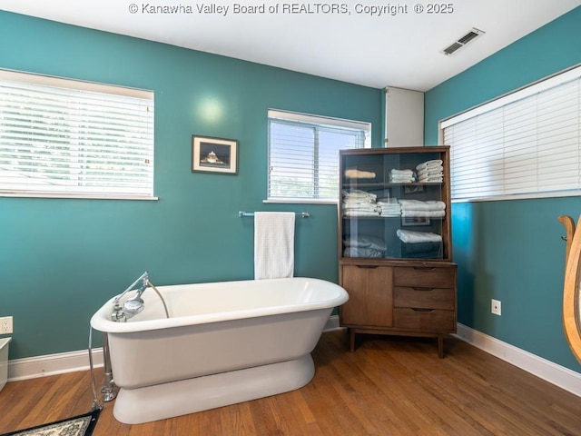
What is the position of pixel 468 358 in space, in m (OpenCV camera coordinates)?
(1.38, 1.08, 2.02)

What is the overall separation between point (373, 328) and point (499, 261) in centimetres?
113

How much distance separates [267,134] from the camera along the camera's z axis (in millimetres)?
2330

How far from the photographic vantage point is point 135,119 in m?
2.03

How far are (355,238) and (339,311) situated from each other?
0.65m

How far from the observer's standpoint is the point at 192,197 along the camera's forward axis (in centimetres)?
211

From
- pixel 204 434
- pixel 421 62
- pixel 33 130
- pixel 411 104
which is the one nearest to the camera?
pixel 204 434

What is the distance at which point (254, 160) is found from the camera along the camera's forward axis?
229cm

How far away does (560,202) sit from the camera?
1.70 m

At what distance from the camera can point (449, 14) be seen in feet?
5.59

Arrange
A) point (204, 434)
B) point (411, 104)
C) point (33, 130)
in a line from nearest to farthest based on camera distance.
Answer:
point (204, 434), point (33, 130), point (411, 104)

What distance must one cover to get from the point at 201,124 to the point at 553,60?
2.53 meters

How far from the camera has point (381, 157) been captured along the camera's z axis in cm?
236

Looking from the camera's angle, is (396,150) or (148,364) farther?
(396,150)

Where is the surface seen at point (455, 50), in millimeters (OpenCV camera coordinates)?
(1313, -1334, 2080)

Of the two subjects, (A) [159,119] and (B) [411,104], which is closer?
(A) [159,119]

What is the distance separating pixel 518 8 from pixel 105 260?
10.6ft

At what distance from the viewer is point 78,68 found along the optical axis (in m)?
1.85

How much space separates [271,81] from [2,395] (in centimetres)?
288

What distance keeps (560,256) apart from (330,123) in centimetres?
201

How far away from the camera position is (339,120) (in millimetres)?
2592

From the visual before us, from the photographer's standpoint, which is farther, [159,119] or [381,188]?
[381,188]

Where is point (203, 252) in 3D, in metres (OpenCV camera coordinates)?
(-0.71, 0.28, 2.14)
